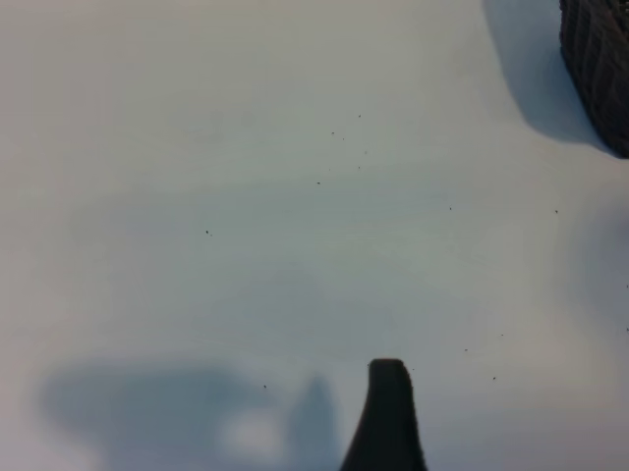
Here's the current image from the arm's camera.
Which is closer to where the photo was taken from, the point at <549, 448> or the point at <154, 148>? the point at <549, 448>
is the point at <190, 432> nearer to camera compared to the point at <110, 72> yes
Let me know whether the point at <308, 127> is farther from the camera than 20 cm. yes
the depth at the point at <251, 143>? 40.8 cm
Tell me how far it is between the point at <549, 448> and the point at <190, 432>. 21.2 cm
